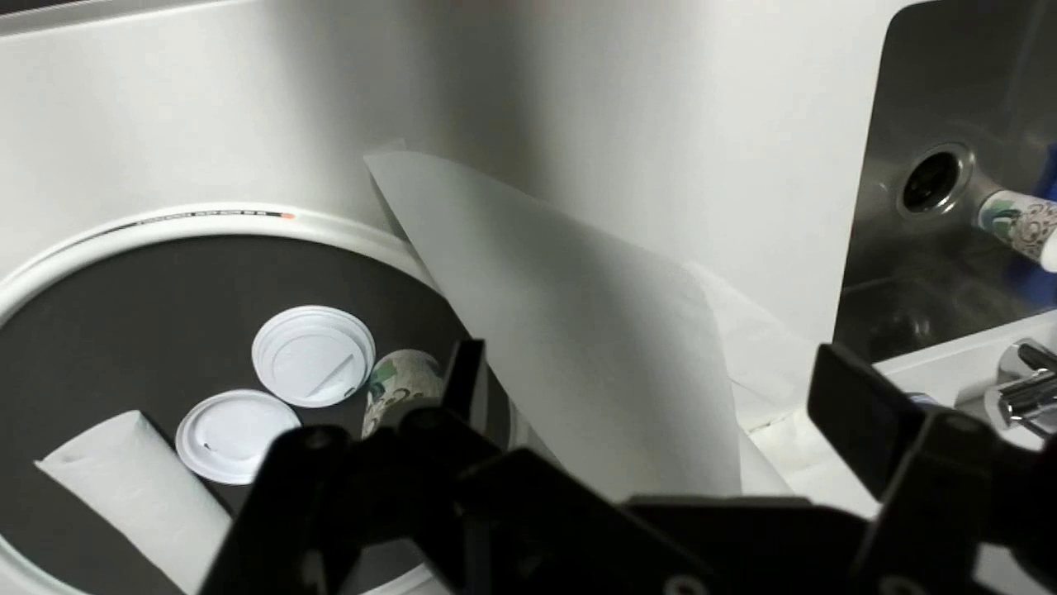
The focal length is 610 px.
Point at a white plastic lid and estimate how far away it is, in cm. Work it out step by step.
Pixel: (314, 344)
Edges: (252, 356), (374, 356)
Span in pixels = 374 - 252 = 122 px
True span ~ 9.0 cm
Distance from the camera = focal length * true span / span in pixels = 610 * 9.0 / 122 = 45.0 cm
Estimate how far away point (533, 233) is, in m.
0.418
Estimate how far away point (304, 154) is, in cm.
42.1
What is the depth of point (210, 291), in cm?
44.0
